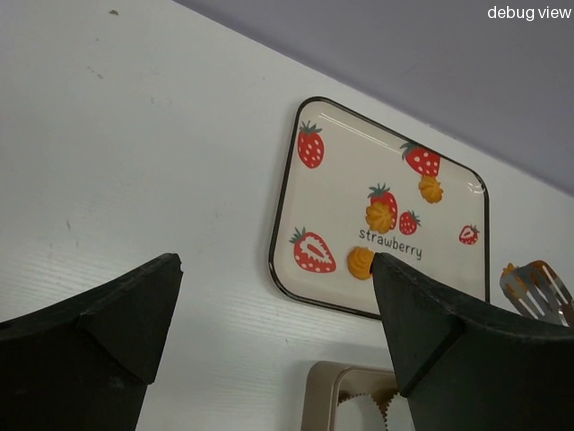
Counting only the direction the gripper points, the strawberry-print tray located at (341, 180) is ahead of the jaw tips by 9.8 in.
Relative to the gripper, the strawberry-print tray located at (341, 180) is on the right.
